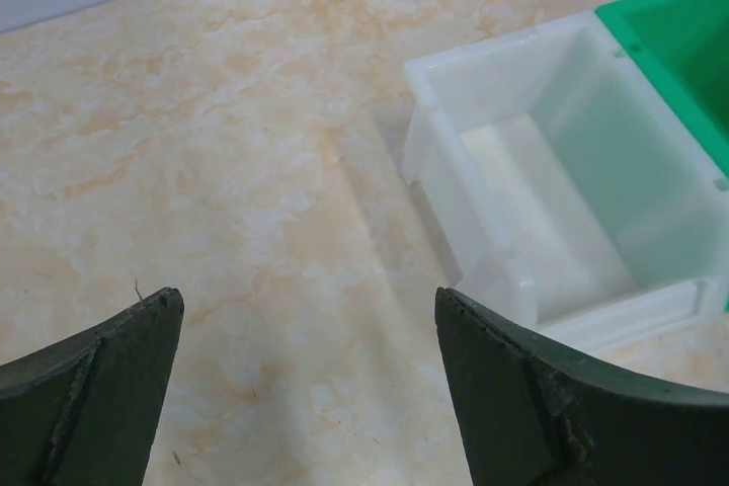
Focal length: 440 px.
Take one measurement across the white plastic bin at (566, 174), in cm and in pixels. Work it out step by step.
Actual size ≈ 17.9 cm
Edges: (523, 30), (610, 343)
Size in pixels = √((610 − 523)² + (343 − 30)²) = 325 px
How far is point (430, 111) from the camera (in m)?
0.234
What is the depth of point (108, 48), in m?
0.372
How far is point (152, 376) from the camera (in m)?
0.122
